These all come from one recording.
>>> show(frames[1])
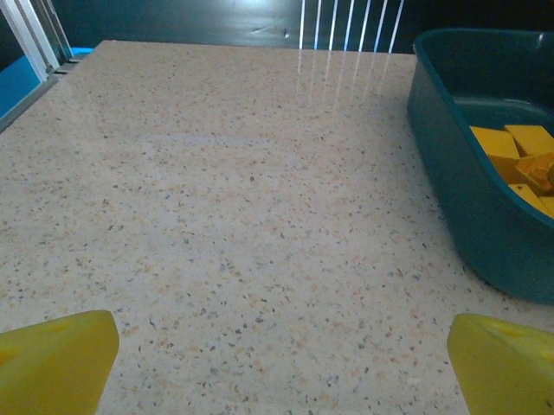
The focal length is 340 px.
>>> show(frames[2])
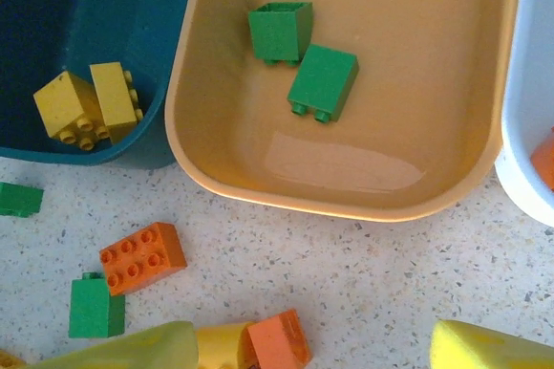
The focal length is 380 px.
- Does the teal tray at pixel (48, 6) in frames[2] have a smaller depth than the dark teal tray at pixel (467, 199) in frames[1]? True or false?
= false
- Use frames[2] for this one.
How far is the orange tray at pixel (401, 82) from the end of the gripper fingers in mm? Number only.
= 182
